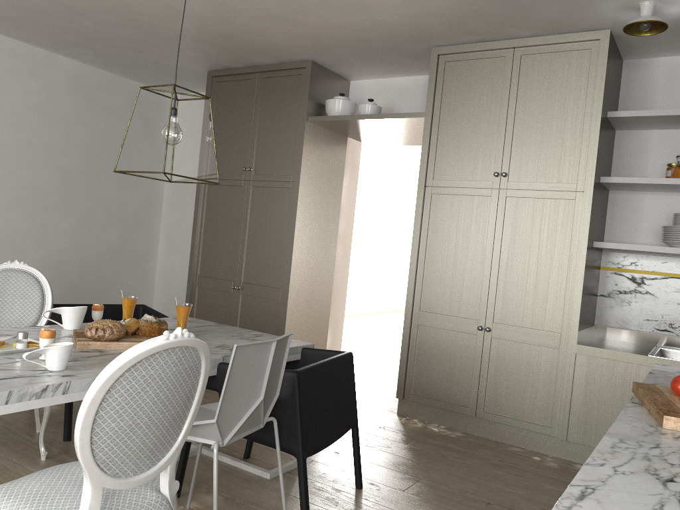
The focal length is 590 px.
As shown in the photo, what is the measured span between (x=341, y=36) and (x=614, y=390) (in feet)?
8.60

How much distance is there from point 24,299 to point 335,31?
233cm

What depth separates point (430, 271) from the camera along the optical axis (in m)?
3.73

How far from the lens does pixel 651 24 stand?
2896 millimetres

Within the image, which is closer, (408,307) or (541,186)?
(541,186)

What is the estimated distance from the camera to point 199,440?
1.81 m

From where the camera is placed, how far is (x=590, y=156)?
3.23m

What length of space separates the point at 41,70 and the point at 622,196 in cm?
440

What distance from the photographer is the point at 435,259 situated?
3.72m

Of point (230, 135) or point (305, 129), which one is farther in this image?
point (230, 135)

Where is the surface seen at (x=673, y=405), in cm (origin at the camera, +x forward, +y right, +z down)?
(144, 81, 37)

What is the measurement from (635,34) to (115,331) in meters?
2.81

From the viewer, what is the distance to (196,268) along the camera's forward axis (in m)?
4.84

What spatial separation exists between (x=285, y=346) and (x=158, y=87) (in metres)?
4.31

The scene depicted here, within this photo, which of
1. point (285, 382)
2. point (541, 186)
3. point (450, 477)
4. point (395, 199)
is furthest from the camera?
point (395, 199)

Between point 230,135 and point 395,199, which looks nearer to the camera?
point 230,135

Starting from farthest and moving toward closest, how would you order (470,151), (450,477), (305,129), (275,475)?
(305,129) > (470,151) > (450,477) > (275,475)

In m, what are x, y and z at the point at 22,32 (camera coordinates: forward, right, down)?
(4.30, -2.32, -1.63)

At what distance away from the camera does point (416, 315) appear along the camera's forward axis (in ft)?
12.4

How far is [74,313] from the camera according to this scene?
8.22ft

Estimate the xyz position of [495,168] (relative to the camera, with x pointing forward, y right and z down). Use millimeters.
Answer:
(3526, 932, -519)

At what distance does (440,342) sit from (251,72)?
2529mm

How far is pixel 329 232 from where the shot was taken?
4660mm
